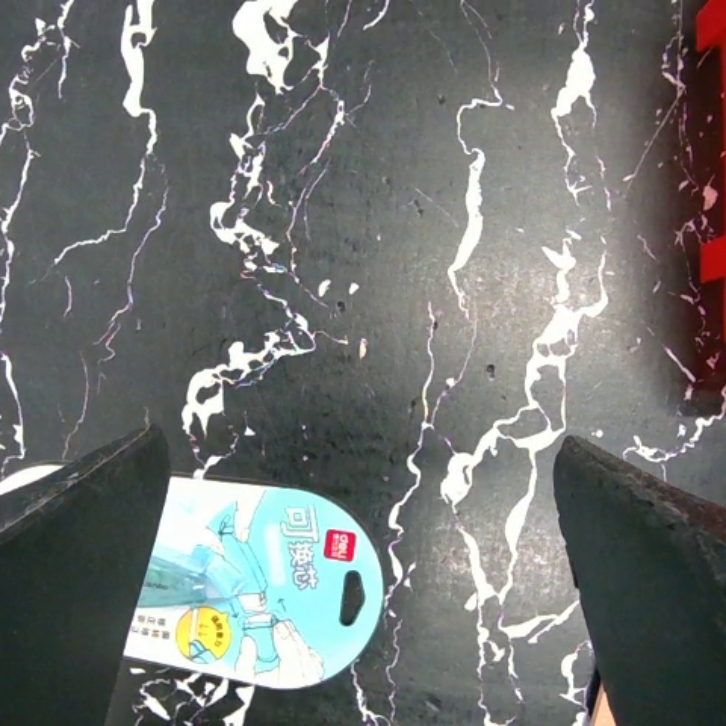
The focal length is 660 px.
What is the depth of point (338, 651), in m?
0.258
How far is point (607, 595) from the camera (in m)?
0.117
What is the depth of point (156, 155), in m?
0.265
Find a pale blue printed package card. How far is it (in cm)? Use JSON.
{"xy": [247, 616], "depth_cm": 26.0}
